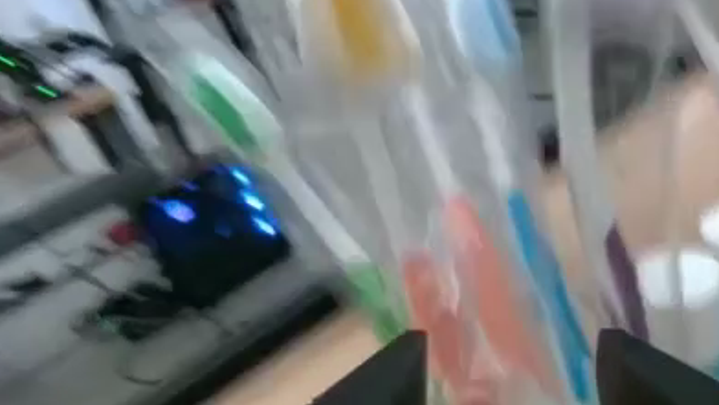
What is the depth value of the surface at (288, 343)?
34 centimeters
Would you say the surface at (694, 198) or the surface at (28, 17) is farther from the camera?
The surface at (28, 17)
Guess how far the surface at (11, 385) is from the lens.
240 centimeters
If I drew a straight line from the surface at (10, 273) to the surface at (21, 297), how long would it be?
11 centimeters
What is the depth value of the surface at (21, 297)?
247 centimeters
Estimate the distance from the camera to the surface at (10, 273).
251 centimeters
how far is it the surface at (28, 17) to the surface at (288, 343)
444 centimeters
How far back from the lens is the surface at (173, 321)?
238 centimeters
